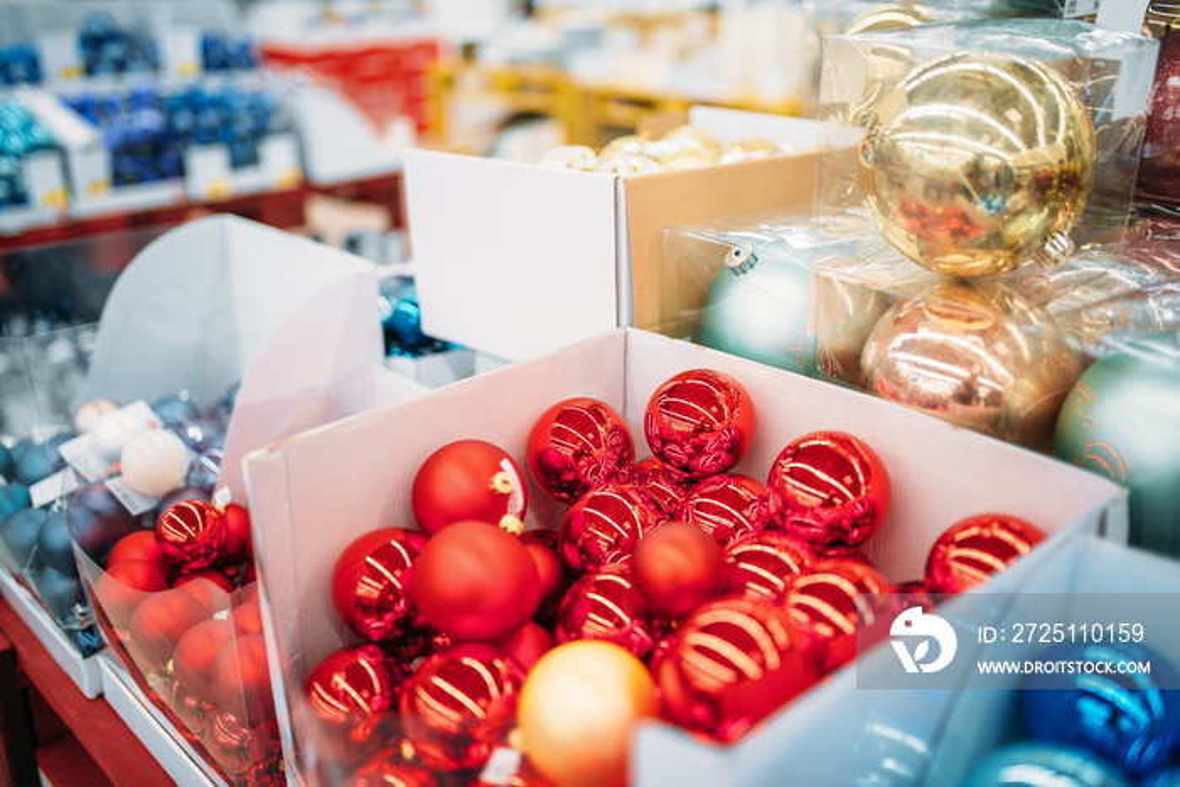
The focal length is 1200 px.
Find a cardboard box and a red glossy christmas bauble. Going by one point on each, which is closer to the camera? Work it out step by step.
Cardboard box: at (572, 235), depth ~ 99.6 cm
Red glossy christmas bauble: at (734, 668), depth ~ 61.7 cm
Comparison: 61.7 < 99.6
Closer: red glossy christmas bauble
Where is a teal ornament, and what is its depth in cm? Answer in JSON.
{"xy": [759, 309], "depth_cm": 91.5}
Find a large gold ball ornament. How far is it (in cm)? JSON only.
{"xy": [978, 164], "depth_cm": 73.1}
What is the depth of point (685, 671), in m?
0.623
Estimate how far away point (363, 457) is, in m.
0.786
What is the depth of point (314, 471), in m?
0.757
